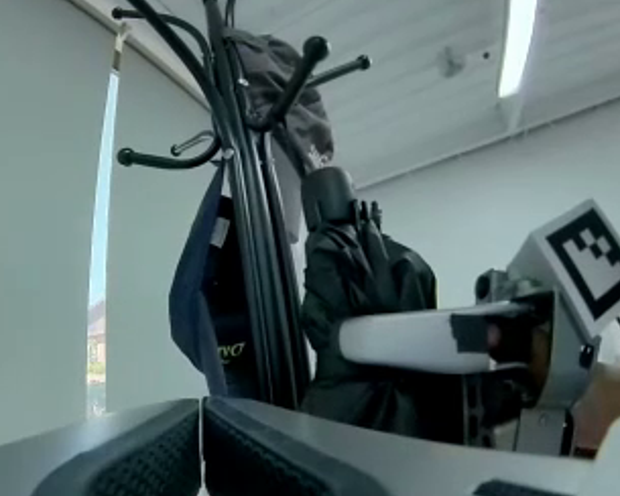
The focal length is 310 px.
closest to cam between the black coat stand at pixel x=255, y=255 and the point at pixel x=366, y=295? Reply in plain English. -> the point at pixel x=366, y=295
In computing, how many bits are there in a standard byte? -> Eight
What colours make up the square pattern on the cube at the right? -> Black and white
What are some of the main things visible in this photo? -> Coat stand, hanging clothes, cap, ceiling light, window blinds, marker cube
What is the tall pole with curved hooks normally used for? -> It is used for hanging up coats, hats and bags.
